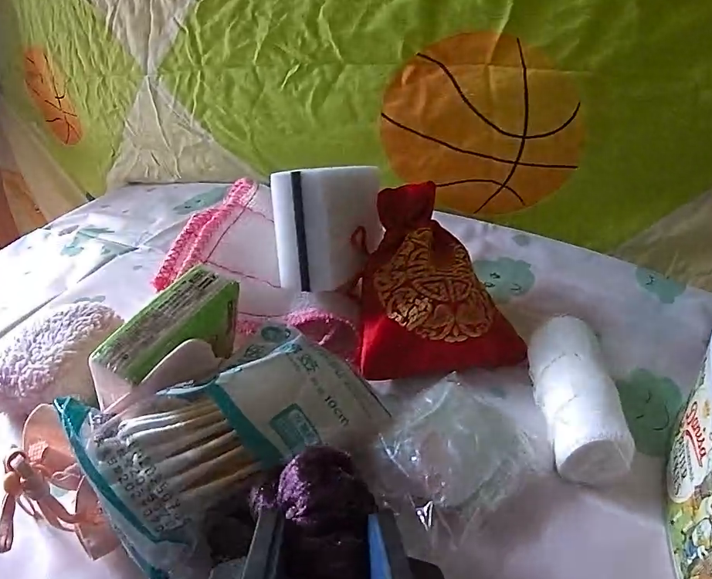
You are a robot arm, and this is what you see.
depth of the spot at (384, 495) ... 14.8cm
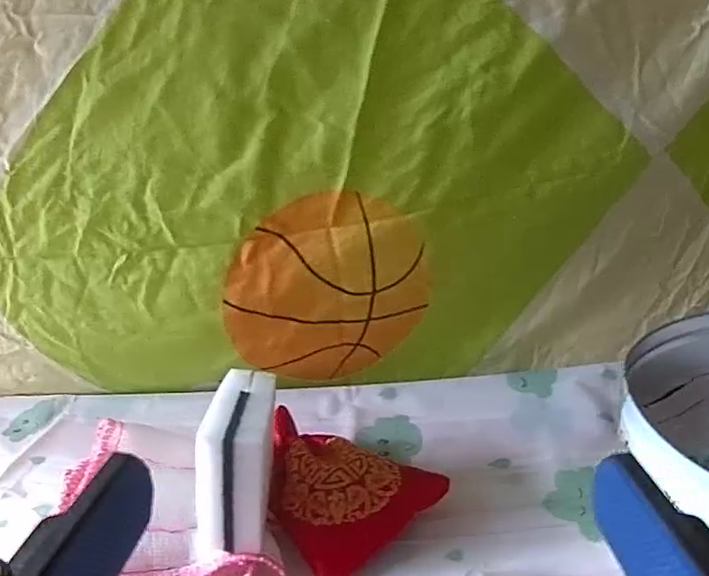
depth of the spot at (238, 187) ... 33.8cm
